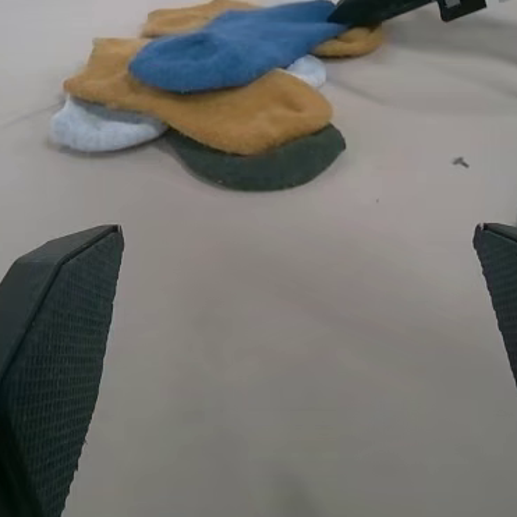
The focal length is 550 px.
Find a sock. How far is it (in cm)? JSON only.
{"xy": [298, 162], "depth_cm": 25.3}
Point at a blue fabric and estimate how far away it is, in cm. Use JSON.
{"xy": [250, 43], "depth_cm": 31.5}
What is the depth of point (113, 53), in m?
0.323
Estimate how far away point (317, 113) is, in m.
0.271
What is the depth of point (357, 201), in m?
0.233
